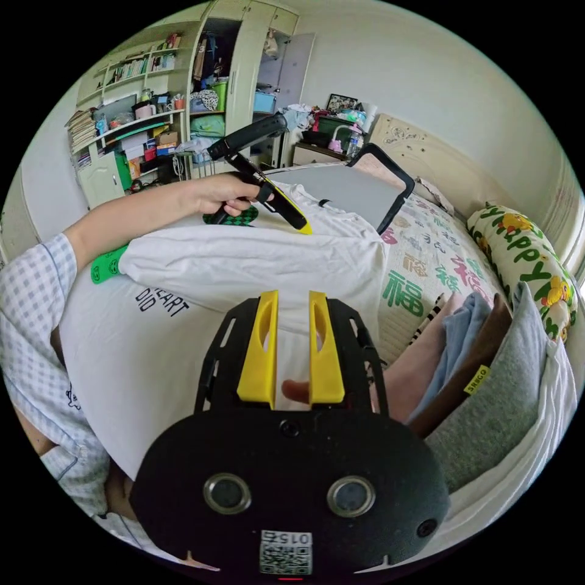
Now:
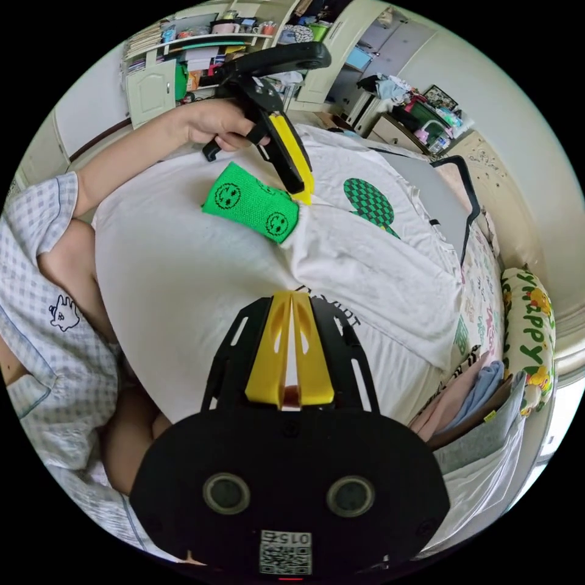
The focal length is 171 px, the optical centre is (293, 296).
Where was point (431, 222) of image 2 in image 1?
[320, 203]
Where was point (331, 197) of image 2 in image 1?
[187, 226]
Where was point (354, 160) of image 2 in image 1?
hidden
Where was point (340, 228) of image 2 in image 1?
[180, 243]
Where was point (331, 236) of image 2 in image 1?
[169, 251]
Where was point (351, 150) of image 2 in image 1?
hidden
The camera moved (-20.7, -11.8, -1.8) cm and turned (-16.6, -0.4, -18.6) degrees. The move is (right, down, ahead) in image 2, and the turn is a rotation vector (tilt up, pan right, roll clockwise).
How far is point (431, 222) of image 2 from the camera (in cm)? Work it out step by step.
Match in image 1: (320, 203)
Lens distortion: too large to triangulate
Estimated depth: about 35.2 cm
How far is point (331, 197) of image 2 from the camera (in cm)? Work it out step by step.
Match in image 1: (187, 226)
Lens distortion: too large to triangulate
Estimated depth: about 25.2 cm
